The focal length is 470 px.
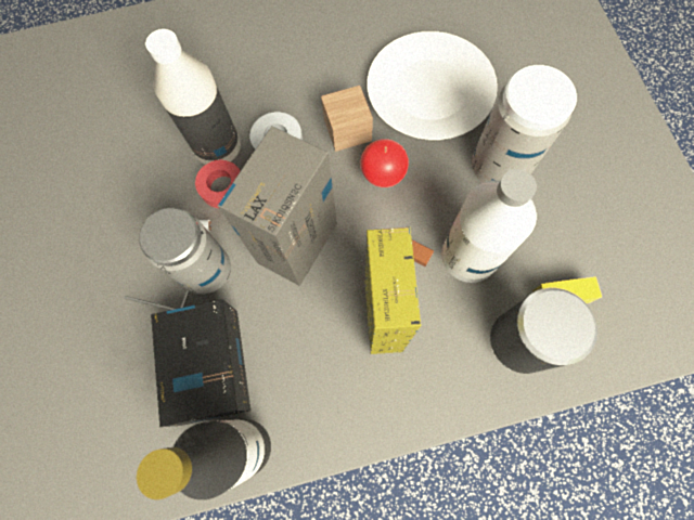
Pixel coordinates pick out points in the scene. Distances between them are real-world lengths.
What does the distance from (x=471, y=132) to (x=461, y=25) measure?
0.591 feet

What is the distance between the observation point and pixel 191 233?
0.469m

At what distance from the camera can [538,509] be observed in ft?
3.665

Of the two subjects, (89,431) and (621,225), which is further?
(621,225)

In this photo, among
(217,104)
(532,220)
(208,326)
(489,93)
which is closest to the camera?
(532,220)

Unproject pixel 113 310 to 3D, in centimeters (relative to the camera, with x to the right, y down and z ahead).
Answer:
(-28.4, 6.1, 57.5)

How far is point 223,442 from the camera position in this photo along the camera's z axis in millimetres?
380

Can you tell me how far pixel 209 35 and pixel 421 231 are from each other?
0.431 meters

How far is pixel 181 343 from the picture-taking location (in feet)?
1.628

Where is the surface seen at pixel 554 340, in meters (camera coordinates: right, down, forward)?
(0.193, 0.075, 0.441)

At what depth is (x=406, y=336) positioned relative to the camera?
1.414 ft

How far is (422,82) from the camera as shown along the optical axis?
658 millimetres

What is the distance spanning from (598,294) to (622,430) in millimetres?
837

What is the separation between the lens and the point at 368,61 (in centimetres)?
67.7

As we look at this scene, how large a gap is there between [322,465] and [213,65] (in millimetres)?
556

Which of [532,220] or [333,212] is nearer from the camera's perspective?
[532,220]

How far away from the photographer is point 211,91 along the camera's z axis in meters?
0.521
